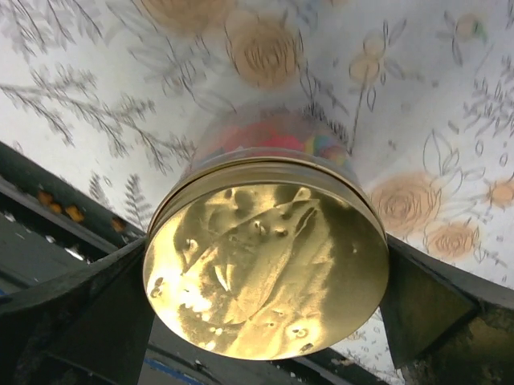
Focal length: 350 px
The gold lid at (267, 265) is roughly 7.8 centimeters across.
The segment joining the floral cloth at (454, 86) and the gold lid at (267, 265) has a length of 11.4 centimeters.
Of the floral cloth at (454, 86) and the gold lid at (267, 265), the more remote from the camera is the floral cloth.
